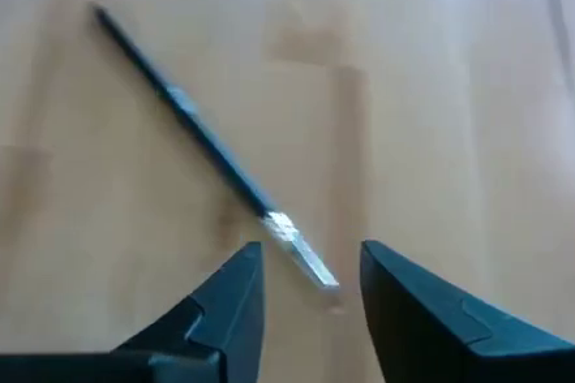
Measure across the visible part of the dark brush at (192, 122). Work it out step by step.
True size ≈ 13.9 cm
Opposite edges: (94, 5), (334, 291)
Size in pixels = sqrt((334 - 94)^2 + (291 - 5)^2) = 373 px
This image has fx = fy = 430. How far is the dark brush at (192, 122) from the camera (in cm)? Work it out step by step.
Depth = focal length * true size / size in pixels = 430 * 13.9 / 373 = 16.0 cm
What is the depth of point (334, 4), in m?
0.177
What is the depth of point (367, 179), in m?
0.152
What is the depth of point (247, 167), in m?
0.148
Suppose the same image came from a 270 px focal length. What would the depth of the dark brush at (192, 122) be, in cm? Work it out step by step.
Depth = focal length * true size / size in pixels = 270 * 13.9 / 373 = 10.1 cm
